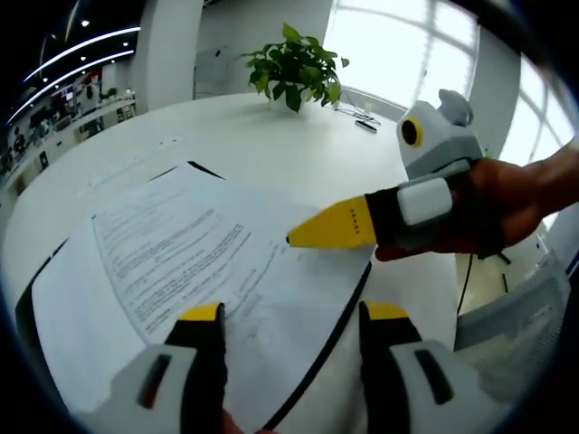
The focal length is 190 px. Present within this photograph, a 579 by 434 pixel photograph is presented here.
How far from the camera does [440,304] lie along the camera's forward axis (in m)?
0.156

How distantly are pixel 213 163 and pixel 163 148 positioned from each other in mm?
160

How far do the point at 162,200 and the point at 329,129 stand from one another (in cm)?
53.3

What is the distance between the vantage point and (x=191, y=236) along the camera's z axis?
169mm

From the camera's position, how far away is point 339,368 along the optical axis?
0.359ft

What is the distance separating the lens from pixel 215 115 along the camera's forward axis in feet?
1.813

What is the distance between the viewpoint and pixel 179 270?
14.0 cm

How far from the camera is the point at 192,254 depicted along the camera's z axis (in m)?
0.155

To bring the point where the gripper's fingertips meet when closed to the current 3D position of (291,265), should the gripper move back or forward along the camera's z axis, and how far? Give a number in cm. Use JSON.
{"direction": "forward", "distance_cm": 4.5}

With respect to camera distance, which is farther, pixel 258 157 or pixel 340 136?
pixel 340 136

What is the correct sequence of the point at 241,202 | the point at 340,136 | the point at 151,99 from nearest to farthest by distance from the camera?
the point at 241,202 < the point at 340,136 < the point at 151,99

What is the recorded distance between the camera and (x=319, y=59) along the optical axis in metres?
0.511

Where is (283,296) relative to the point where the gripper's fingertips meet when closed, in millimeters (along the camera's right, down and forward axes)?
(-10, 3, 23)

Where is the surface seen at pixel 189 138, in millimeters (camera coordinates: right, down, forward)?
(-239, -183, 373)

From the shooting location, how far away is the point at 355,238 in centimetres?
10.7

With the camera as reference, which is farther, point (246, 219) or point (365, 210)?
point (246, 219)

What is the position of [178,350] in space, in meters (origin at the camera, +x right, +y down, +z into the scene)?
(-0.044, 0.052, 0.051)

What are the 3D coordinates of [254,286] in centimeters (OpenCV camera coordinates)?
(-3.0, 5.5, 14.3)

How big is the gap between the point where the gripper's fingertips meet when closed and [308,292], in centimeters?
2.9

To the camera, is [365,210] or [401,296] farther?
[401,296]

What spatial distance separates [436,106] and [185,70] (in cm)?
322.4

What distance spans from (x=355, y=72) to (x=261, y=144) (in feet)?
7.009

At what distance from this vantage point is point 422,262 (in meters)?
0.202

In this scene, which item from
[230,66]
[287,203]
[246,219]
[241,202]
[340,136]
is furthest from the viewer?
[230,66]

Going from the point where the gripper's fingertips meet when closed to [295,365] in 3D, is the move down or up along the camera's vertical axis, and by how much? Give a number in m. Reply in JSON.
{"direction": "down", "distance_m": 0.043}

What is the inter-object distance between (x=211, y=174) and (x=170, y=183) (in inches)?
2.64

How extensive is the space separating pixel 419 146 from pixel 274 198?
0.594 feet
